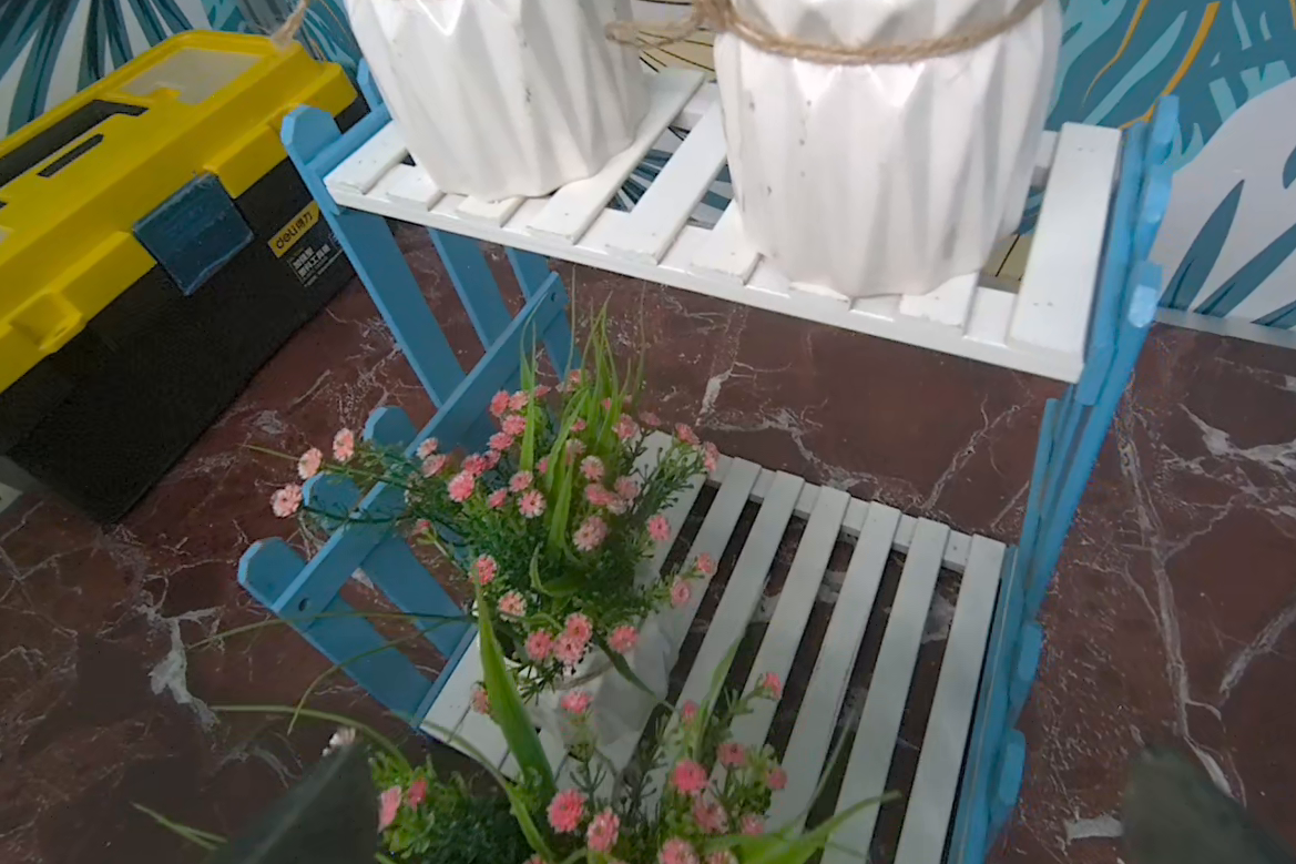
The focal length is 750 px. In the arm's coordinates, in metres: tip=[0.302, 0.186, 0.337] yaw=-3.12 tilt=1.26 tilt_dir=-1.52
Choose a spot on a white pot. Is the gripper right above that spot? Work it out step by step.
White pot: pixel (885, 156)
Where the gripper would land: below the picture
Gap right in the picture ≈ 0.032 m
Gap up in the picture ≈ 0.127 m
Picture right, in the arm's axes = (cos(yaw), sin(yaw)) = (cos(-3.12), sin(-3.12)) = (-1.000, -0.022)
Picture up, in the arm's axes = (-sin(yaw), cos(yaw)) = (0.022, -1.000)
Move = gap right × picture right + gap up × picture up = 0.032 × (-1.000, -0.022) + 0.127 × (0.022, -1.000) = (-0.029, -0.128) m
New position = tip + move = (0.302, 0.186) + (-0.029, -0.128) = (0.273, 0.058) m
Distance to move = √((-0.029)² + (-0.128)²) = 0.131 m
Lined up (within 0.02 m)? 0.131 ≥ 0.02, so no
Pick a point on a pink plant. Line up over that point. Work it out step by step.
Pink plant: pixel (567, 809)
Where the gripper would land: below the picture
Gap right in the picture ≈ -0.060 m
Gap up in the picture ≈ 0.032 m
Picture right, in the arm's axes = (cos(yaw), sin(yaw)) = (cos(-3.12), sin(-3.12)) = (-1.000, -0.022)
Picture up, in the arm's axes = (-sin(yaw), cos(yaw)) = (0.022, -1.000)
Move = gap right × picture right + gap up × picture up = -0.060 × (-1.000, -0.022) + 0.032 × (0.022, -1.000) = (0.061, -0.031) m
New position = tip + move = (0.302, 0.186) + (0.061, -0.031) = (0.363, 0.155) m
Distance to move = √(0.061² + (-0.031)²) = 0.068 m
Already lined up (within 0.02 m)? 0.068 ≥ 0.02, so no
